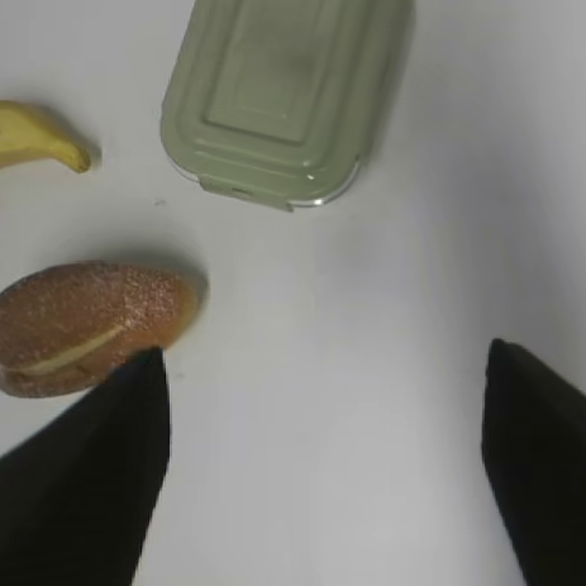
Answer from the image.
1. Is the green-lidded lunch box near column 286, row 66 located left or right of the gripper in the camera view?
Left
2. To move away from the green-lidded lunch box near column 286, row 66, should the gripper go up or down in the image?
Down
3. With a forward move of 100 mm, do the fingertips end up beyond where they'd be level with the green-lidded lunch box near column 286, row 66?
No
